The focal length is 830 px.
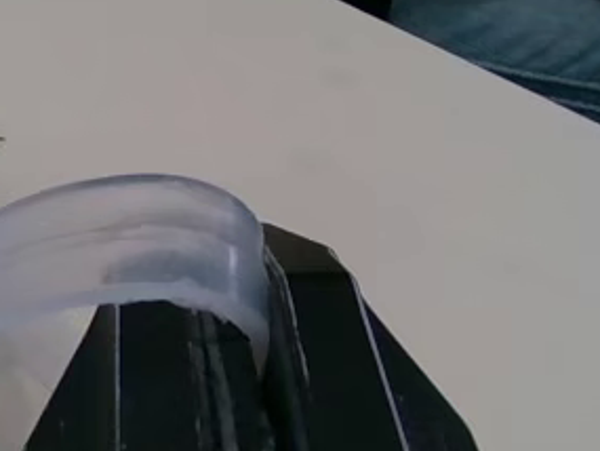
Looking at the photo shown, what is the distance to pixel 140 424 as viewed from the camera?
6.1cm

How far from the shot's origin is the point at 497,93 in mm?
248

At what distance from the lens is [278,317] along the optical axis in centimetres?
7.1

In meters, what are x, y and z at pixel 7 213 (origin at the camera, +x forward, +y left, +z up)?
(0.085, 0.031, 0.001)

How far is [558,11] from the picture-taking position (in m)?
0.627

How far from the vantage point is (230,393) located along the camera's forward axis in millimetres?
66

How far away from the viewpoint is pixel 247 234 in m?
0.080

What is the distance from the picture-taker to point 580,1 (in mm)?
630

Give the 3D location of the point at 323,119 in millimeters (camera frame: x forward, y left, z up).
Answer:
(234, -5, 29)

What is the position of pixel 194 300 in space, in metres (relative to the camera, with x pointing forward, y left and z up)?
(0.073, 0.010, -0.007)

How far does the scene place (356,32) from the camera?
0.863ft

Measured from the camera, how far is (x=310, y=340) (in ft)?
0.226
